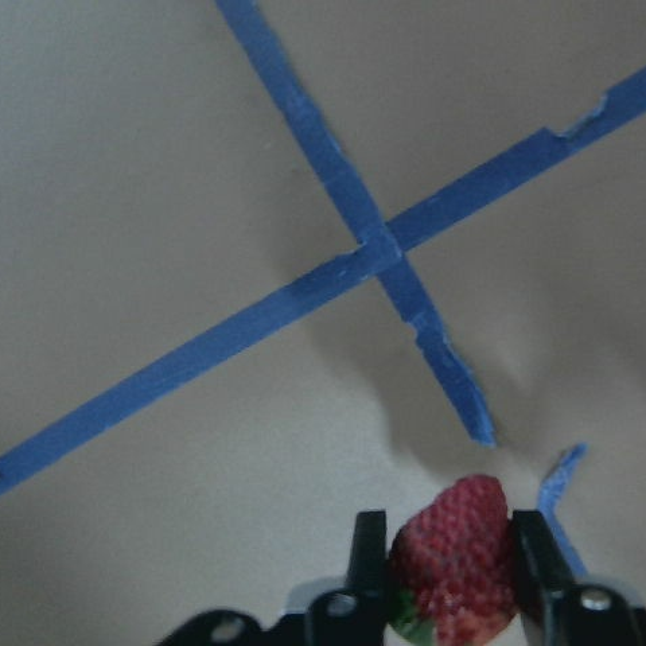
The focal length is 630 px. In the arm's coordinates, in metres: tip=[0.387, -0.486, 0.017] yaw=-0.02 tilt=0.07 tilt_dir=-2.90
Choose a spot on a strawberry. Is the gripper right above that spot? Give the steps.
Strawberry: pixel (451, 552)
Spot straight below the gripper: (449, 550)
Offset right in the image: about 0.001 m
Offset up in the image: about 0.011 m
Image right, in the arm's axes = (cos(yaw), sin(yaw)) = (cos(-0.02), sin(-0.02)) = (1.000, -0.020)
Image up, in the arm's axes = (-sin(yaw), cos(yaw)) = (0.020, 1.000)
Move = offset right * image right + offset up * image up = 0.001 * (1.000, -0.020) + 0.011 * (0.020, 1.000) = (0.001, 0.011) m
Target = tip + move = (0.387, -0.486) + (0.001, 0.011) = (0.388, -0.475) m
Length of the move = sqrt(0.001^2 + 0.011^2) = 0.011 m
Lined up (within 0.02 m)? 0.011 < 0.02, so yes
